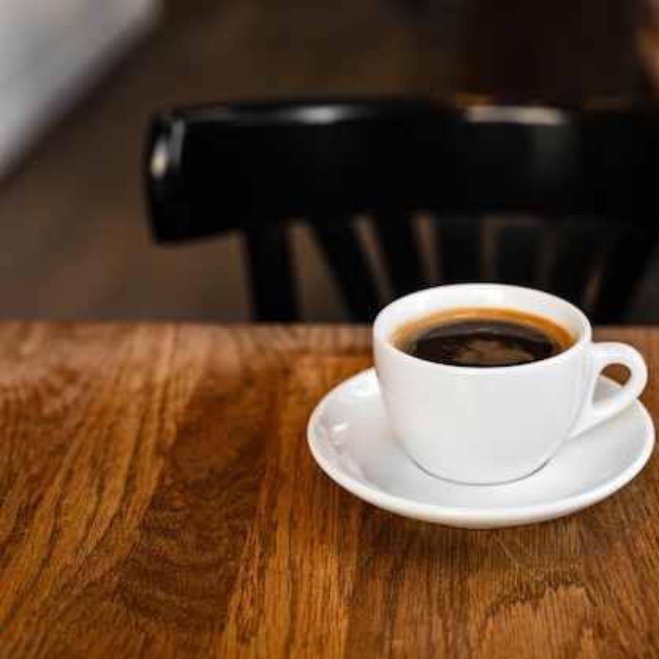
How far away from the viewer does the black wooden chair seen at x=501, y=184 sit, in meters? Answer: 1.115 meters
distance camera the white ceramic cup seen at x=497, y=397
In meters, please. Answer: 0.719 meters
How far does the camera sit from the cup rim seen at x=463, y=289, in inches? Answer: 31.1 inches
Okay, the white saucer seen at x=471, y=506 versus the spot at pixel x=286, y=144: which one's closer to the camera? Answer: The white saucer seen at x=471, y=506
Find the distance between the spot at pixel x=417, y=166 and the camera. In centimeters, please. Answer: 111.5 centimeters
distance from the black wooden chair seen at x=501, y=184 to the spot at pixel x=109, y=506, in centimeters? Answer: 43.6 centimeters
